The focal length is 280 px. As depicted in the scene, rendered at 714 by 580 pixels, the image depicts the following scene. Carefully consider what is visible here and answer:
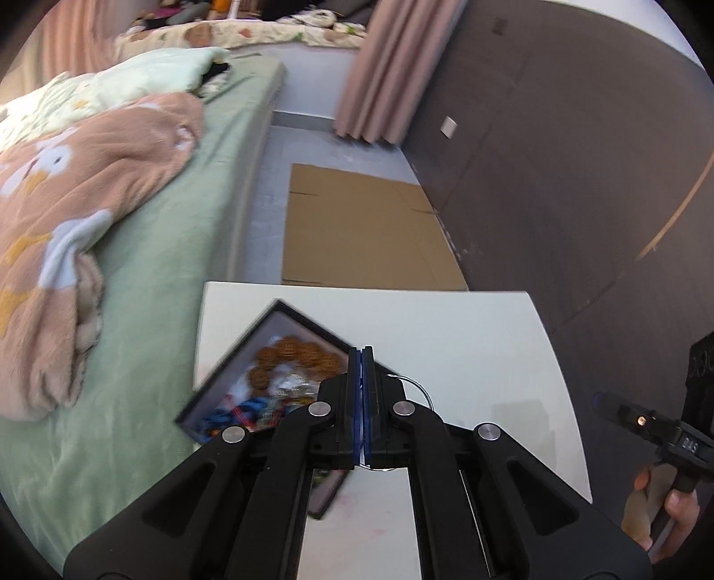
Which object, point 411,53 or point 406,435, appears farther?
point 411,53

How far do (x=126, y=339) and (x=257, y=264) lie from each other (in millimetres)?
650

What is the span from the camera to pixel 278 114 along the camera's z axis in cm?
134.4

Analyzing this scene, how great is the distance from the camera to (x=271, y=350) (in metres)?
0.202

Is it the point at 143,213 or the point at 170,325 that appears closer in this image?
the point at 170,325

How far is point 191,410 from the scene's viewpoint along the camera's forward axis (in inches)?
5.31

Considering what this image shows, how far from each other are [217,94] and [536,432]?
0.942 m

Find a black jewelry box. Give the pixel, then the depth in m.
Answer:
(232, 366), 0.171 m

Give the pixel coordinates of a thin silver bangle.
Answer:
(420, 388)

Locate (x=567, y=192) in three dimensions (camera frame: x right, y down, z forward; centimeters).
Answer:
(61.0, -27.1, 58.7)

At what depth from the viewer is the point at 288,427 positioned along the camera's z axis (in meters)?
0.069

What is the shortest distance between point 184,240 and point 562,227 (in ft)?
2.868

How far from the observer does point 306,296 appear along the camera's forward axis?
0.273m

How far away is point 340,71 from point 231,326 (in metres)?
1.565

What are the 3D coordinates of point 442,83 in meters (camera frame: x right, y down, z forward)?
(0.465, -1.105, 1.140)

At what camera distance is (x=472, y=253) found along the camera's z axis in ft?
3.321

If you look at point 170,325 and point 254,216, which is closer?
point 170,325

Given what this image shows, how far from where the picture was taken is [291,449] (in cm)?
6.1

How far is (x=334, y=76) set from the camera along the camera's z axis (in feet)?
3.960

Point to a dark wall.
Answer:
(580, 156)
